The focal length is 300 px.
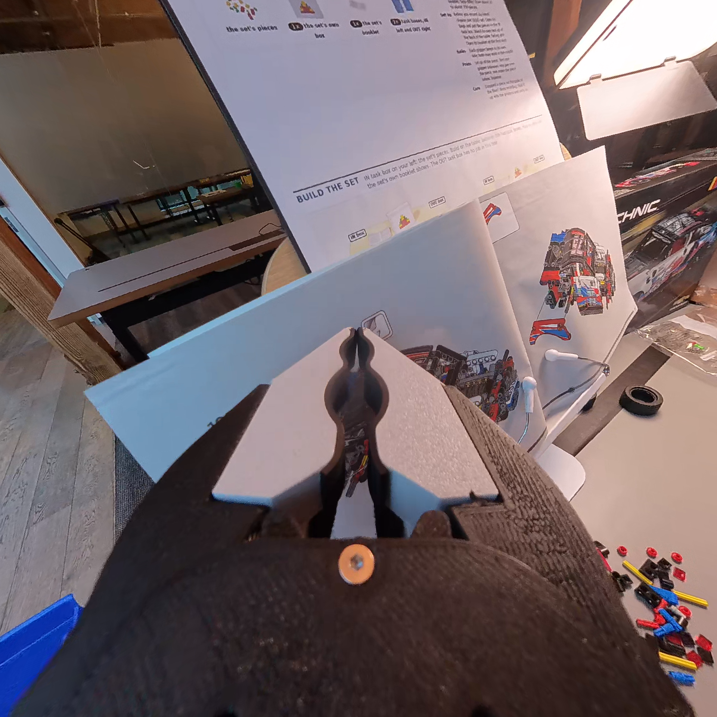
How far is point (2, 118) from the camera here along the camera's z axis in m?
2.13

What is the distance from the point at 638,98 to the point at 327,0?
0.42 metres

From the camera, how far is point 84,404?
1867mm

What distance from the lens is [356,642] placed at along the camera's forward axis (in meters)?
0.04

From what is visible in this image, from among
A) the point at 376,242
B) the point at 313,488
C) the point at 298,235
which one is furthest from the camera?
the point at 376,242

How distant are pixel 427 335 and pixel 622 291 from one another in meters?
0.32

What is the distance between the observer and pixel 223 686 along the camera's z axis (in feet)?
0.13

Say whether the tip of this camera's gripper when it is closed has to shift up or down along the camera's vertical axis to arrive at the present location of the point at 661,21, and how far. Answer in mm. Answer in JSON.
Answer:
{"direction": "up", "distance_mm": 336}

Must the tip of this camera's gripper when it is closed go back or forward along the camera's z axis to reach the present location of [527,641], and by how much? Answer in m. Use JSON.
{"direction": "back", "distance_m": 0.110}

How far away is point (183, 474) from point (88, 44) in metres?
3.75

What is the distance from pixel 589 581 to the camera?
5.2 cm

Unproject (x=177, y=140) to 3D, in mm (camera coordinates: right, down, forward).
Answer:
(-1620, -1951, 2693)

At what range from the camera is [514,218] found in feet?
0.75

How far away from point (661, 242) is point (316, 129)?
55.5 cm

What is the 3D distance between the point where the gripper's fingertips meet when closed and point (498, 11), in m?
0.32

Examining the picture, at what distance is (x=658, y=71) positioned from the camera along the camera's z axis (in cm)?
37.6

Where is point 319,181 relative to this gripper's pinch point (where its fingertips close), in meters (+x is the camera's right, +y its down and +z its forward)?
(-0.022, -0.086, 0.018)

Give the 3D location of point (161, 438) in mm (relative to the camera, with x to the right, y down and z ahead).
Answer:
(-86, 35, 132)

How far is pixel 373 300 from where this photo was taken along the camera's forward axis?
16.2 centimetres

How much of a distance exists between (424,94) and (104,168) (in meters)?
3.46

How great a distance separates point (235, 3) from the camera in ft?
0.52

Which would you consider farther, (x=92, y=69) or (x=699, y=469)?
(x=92, y=69)

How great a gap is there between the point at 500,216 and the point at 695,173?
1.372 feet

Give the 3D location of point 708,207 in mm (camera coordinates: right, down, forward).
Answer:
(524, -226, 450)

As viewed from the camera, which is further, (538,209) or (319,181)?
(538,209)

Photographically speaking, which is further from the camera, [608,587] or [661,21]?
[661,21]

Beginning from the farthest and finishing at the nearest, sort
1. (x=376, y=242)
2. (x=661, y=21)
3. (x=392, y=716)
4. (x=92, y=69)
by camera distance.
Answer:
(x=92, y=69) > (x=661, y=21) > (x=376, y=242) > (x=392, y=716)
